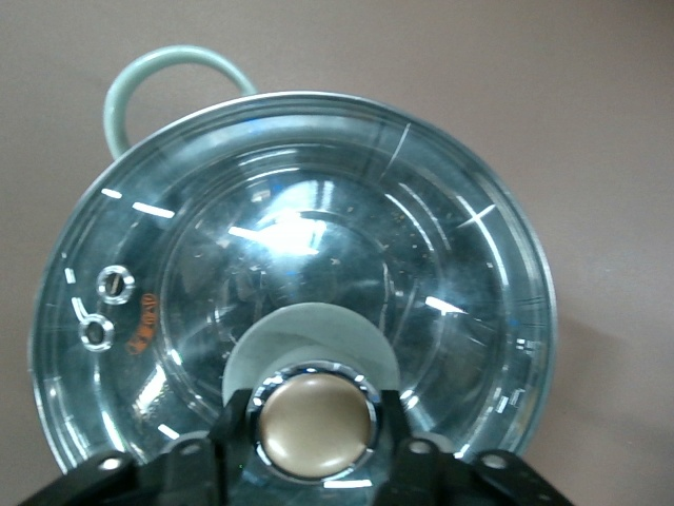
Q1. Ranking the spot at (614, 253) and the spot at (523, 395) by distance from the camera, which comes out farther?
A1. the spot at (614, 253)

Q2. Along the viewing direction, how far away is the smooth tan knob at (314, 425)?
A2. about 13.5 cm

Q3. ok so the spot at (259, 109) and the spot at (213, 267), which one is further away from the camera in this shot
A3. the spot at (213, 267)

Q4. Where along the depth axis is the spot at (618, 24), counting from the camera?
A4. about 32.5 cm

Q5. How distant is the smooth tan knob at (314, 425) from the spot at (259, 109)?
A5. about 12.1 cm

Q6. Between the spot at (237, 182) and the spot at (314, 325), which is at greater depth?
A6. the spot at (237, 182)

